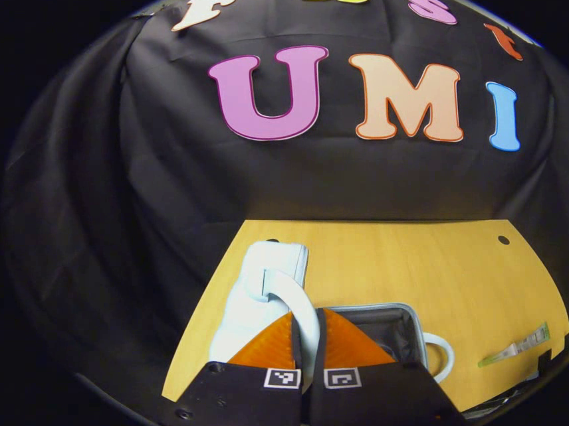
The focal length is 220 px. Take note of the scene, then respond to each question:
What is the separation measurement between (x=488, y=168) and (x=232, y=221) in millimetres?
926

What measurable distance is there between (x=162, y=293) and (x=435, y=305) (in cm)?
100.3

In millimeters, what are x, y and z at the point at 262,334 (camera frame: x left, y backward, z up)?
(15, -103, -78)

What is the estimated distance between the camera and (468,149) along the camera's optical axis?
1.356 ft

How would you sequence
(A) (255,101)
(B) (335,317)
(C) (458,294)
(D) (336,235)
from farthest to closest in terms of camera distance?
(D) (336,235), (A) (255,101), (C) (458,294), (B) (335,317)

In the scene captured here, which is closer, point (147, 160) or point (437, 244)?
point (437, 244)

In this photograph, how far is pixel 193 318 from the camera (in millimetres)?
408

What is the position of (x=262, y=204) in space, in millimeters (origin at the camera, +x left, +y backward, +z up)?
(75, -703, 31)

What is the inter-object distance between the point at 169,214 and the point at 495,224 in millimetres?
1300

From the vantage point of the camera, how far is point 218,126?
54.3cm

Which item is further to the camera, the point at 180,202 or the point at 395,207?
the point at 180,202

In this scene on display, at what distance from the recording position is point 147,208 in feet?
2.453

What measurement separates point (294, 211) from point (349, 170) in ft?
0.778

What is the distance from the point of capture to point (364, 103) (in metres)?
0.428

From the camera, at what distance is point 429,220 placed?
1.965ft

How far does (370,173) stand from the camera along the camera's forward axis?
0.547 meters

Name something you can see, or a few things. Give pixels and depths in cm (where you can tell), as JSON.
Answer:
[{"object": "pale green skin care tube", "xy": [518, 346]}, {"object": "wooden table", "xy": [412, 265], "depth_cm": 45.8}]

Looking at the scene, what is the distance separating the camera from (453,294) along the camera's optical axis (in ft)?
1.142
